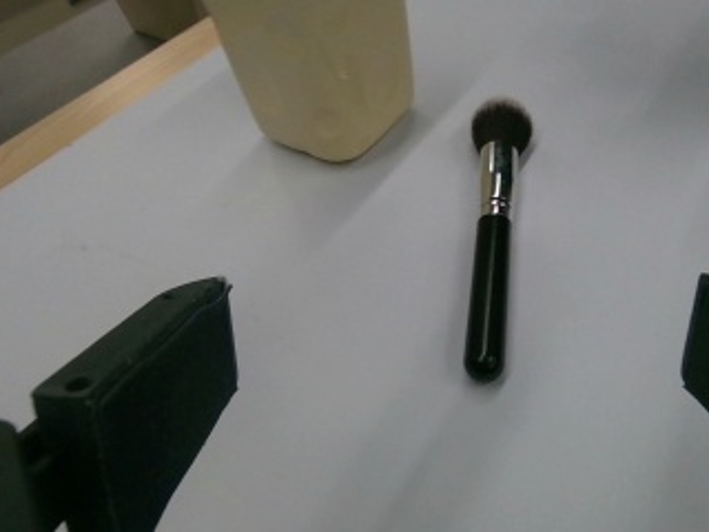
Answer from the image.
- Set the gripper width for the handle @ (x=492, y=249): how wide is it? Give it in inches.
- about 0.6 inches
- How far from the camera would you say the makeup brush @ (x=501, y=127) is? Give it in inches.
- about 10.1 inches
